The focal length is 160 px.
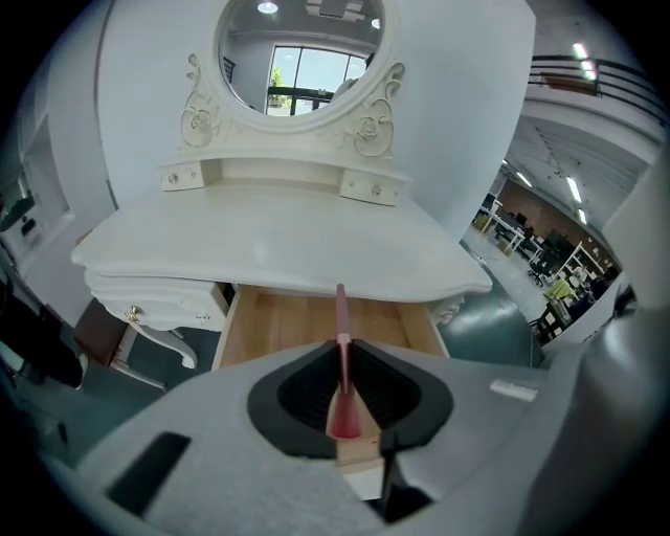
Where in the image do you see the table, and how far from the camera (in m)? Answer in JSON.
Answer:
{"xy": [283, 241], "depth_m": 0.229}

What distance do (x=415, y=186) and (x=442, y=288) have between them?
495 mm

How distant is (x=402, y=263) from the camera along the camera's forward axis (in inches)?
9.63

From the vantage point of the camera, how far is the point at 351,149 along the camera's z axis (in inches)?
16.11

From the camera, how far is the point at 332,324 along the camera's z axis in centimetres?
28.8

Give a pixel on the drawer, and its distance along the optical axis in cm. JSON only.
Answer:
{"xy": [283, 319], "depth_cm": 27.2}

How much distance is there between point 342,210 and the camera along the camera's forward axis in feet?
1.126

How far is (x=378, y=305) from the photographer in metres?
0.342

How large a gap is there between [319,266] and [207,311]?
0.617 ft

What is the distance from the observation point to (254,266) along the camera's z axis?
18.5 centimetres

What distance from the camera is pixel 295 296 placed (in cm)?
31.3

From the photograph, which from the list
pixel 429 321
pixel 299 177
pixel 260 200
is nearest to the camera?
pixel 429 321

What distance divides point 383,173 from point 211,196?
1.414 feet

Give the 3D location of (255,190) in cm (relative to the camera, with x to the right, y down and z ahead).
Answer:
(-21.5, -20.4, 35.8)

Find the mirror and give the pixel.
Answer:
(298,47)

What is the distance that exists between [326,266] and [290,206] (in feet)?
0.617

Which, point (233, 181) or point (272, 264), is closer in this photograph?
point (272, 264)

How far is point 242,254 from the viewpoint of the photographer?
194 millimetres

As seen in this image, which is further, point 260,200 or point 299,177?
point 299,177

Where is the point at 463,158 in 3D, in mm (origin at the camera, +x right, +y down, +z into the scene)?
(498, -441, 458)
